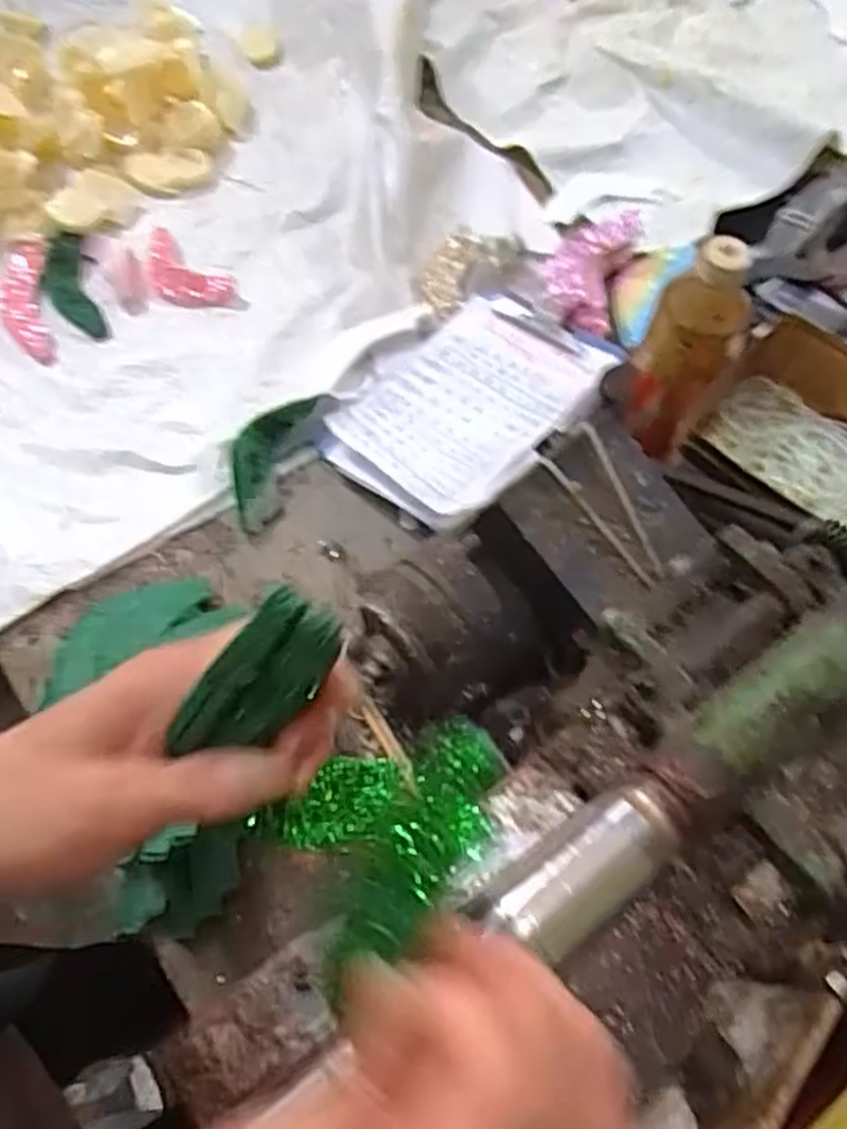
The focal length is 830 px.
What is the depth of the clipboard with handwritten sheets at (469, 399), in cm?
65.3
